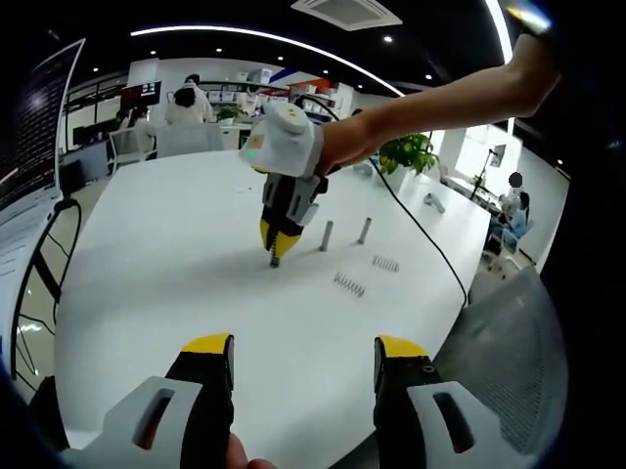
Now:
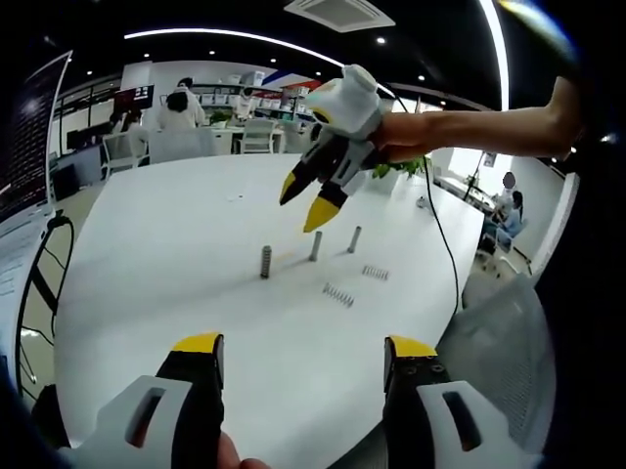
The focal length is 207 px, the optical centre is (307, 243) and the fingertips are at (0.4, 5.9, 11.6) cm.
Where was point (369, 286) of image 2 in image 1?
[379, 277]
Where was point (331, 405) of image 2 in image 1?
[337, 396]
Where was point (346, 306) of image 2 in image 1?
[357, 296]
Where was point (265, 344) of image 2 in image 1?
[274, 334]
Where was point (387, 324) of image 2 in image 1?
[397, 317]
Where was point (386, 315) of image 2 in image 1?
[397, 306]
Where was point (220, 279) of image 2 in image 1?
[228, 270]
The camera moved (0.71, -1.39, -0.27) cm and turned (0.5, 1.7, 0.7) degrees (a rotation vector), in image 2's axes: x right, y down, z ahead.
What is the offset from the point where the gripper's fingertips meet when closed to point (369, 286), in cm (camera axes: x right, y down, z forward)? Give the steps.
In image 1: (379, 277)
Lens distortion: small
Without the rotation = (379, 277) rotated by (-0.5, -1.7, -0.7) degrees = (373, 278)
Disparity in y = 278 - 286 = -8 px, too small to triangulate
Depth ≈ 35.5 cm
Right of the camera ≈ 11.1 cm
Down from the camera ≈ 7.8 cm
From the fingertips = (right, down, depth) - fingertips = (11.1, 7.8, 35.5) - (0.4, 5.9, 11.6) = (10.7, 1.9, 23.9) cm
Between the fingers? no
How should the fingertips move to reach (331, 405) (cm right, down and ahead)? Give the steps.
In image 1: (337, 396)
Lens distortion: too large to triangulate
Depth ≈ 17.6 cm
Right of the camera ≈ 2.6 cm
Down from the camera ≈ 17.9 cm
From the fingertips = (right, down, depth) - fingertips = (2.6, 17.9, 17.6) - (0.4, 5.9, 11.6) = (2.2, 12.0, 6.0) cm
Between the fingers? no
